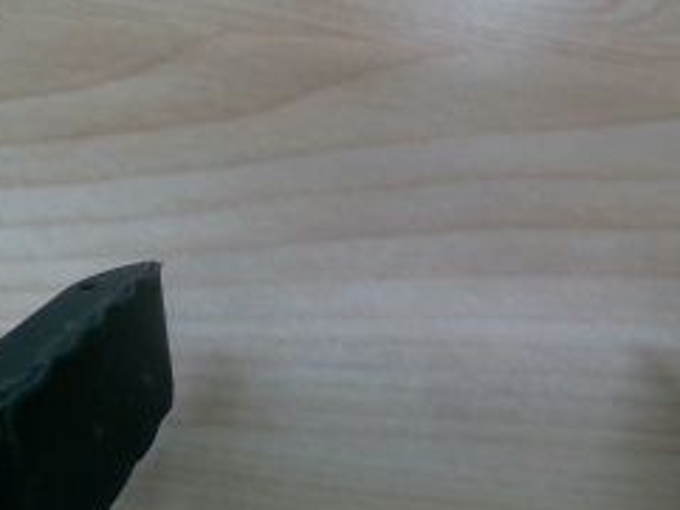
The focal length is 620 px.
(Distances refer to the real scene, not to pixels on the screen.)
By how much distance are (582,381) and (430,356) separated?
2.7 centimetres

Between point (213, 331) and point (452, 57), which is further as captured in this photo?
point (452, 57)

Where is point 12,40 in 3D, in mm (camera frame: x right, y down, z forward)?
(-74, -49, 145)

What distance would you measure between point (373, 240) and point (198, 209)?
0.114ft

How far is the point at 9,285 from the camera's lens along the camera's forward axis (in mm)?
119

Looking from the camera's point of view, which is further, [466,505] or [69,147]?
[69,147]

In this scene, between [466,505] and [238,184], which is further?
[238,184]

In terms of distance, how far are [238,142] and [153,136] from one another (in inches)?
0.70

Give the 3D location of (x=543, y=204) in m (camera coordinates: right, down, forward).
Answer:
(0.040, -0.010, 0.118)

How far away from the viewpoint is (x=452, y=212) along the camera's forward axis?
0.389 ft

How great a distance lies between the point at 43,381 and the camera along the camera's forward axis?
0.063 meters

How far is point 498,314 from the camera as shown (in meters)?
0.109

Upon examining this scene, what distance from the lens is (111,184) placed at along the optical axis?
12.7 cm

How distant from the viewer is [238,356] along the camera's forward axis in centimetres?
11.0

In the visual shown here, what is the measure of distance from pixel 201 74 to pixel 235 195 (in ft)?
0.106

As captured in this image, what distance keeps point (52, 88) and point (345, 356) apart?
0.088 m

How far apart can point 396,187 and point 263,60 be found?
4.4 cm

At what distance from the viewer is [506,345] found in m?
0.107

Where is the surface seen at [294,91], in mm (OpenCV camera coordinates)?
(-9, -35, 133)

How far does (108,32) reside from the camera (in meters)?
0.144

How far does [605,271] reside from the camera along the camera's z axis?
111 millimetres
